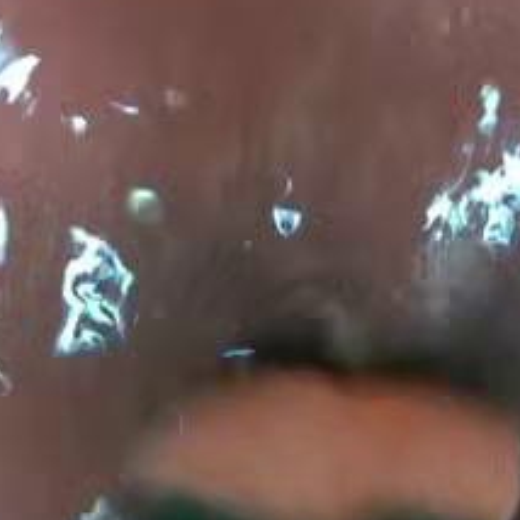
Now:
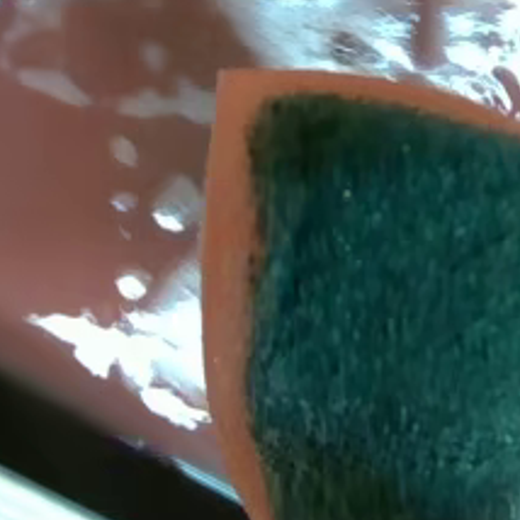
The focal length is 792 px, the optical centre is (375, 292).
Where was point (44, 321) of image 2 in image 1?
out of view
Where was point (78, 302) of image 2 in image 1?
out of view
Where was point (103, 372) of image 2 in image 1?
out of view
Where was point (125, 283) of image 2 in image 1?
out of view
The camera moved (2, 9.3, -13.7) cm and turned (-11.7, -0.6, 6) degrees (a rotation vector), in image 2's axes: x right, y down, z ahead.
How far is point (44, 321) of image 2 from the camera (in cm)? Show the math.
In image 1: out of view, so can't triangulate
Estimated depth ≈ 26.9 cm
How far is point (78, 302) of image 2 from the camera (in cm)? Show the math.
In image 1: out of view, so can't triangulate
Estimated depth ≈ 26.8 cm
